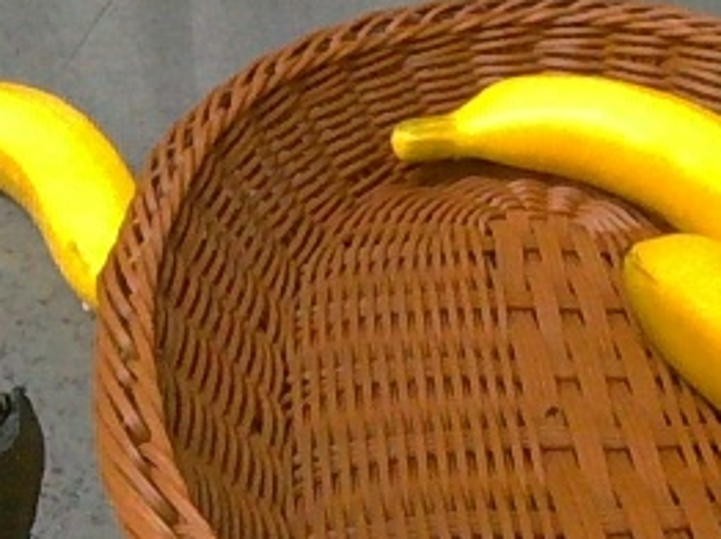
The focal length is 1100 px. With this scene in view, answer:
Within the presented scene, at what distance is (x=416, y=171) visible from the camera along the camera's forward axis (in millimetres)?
420

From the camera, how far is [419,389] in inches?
13.01

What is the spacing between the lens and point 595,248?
389mm

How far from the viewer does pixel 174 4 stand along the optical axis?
24.18 inches

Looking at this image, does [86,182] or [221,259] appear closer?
[221,259]

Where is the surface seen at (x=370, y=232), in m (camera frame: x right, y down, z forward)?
(0.003, -0.014, 0.396)

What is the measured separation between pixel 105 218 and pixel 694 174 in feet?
0.649

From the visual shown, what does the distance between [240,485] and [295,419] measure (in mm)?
42

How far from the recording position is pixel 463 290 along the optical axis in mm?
369

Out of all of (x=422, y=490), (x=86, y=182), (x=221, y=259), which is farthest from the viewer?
(x=86, y=182)

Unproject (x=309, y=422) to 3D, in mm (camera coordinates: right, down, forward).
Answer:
(-14, 43, 317)

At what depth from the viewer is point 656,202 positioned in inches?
15.11

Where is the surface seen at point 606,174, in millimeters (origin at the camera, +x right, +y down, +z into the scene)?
(89, -35, 396)

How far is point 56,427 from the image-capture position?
331 mm

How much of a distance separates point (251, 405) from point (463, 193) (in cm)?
14.3

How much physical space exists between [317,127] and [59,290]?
0.109m

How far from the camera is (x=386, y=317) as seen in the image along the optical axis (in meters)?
0.357

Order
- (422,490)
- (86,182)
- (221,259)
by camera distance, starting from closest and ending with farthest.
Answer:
(422,490)
(221,259)
(86,182)

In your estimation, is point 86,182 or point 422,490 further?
point 86,182

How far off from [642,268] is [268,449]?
128 millimetres

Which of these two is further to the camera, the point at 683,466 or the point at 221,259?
the point at 221,259

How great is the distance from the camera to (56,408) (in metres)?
0.337

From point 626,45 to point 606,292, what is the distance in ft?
0.364
